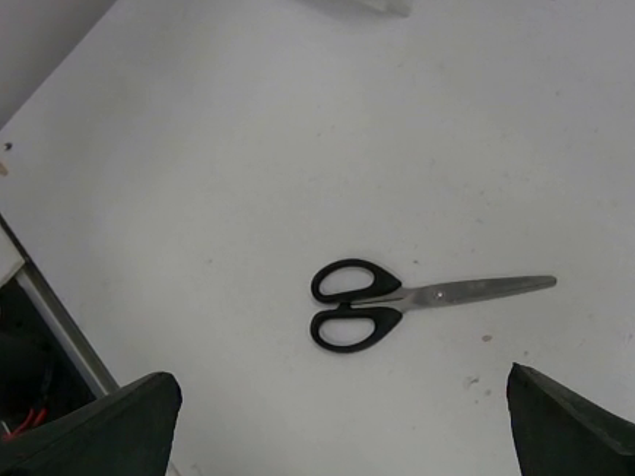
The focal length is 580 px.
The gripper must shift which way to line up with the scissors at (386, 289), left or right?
Right
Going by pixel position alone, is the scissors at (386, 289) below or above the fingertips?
Above
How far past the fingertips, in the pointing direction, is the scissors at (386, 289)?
6.7 in
